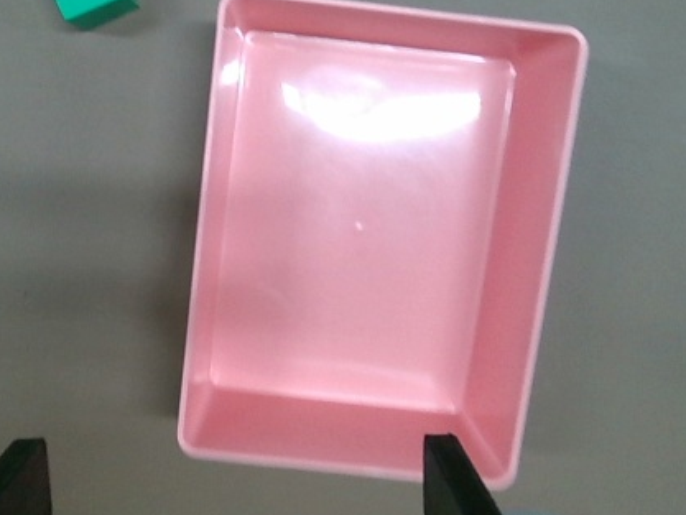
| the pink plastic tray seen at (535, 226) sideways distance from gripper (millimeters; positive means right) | 197 |
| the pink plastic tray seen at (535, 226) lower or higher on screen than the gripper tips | higher |
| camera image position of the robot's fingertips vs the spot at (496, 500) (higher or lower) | higher |
